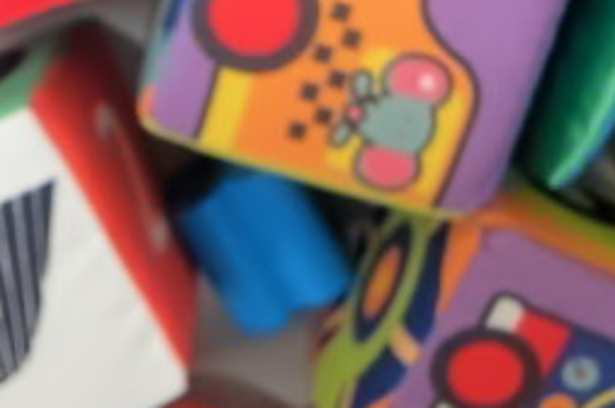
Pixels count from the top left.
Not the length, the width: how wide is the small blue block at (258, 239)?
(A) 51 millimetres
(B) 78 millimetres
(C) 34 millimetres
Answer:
C
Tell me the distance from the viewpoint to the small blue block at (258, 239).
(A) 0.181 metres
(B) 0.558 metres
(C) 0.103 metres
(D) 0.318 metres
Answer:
D
